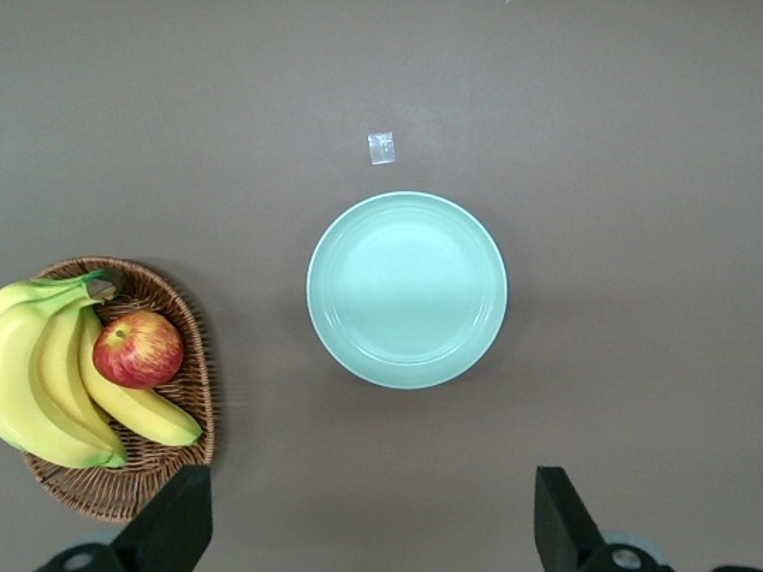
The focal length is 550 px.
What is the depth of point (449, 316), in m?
0.561
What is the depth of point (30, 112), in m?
0.550
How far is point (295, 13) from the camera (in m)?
0.532
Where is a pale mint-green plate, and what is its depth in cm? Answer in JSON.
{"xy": [406, 275], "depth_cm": 55.8}
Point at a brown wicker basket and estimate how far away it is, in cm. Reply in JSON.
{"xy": [108, 494], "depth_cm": 57.9}
